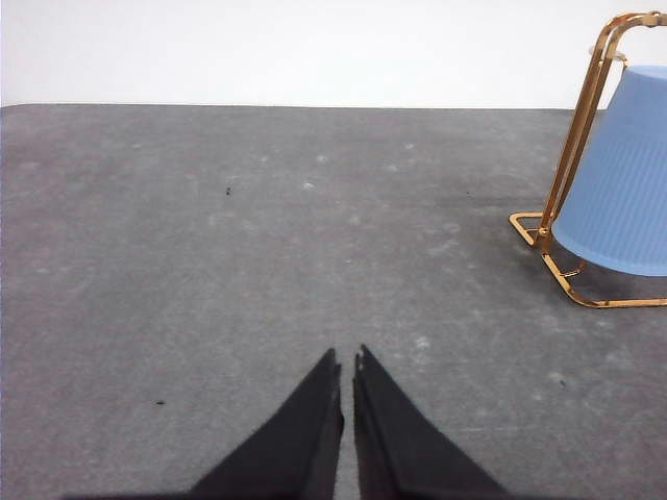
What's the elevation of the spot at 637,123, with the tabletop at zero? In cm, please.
Its height is 12.7 cm.
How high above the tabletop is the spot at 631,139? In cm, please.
It's 11.8 cm up.
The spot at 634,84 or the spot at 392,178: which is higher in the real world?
It's the spot at 634,84.
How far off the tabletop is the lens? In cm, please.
The camera is at 20.5 cm.
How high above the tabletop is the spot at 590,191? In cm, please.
It's 8.1 cm up.
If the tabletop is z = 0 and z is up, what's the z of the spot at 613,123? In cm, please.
It's 12.2 cm up.
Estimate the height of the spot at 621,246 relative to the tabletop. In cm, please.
Its height is 5.8 cm.
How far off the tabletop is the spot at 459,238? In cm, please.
It's 0.0 cm up.
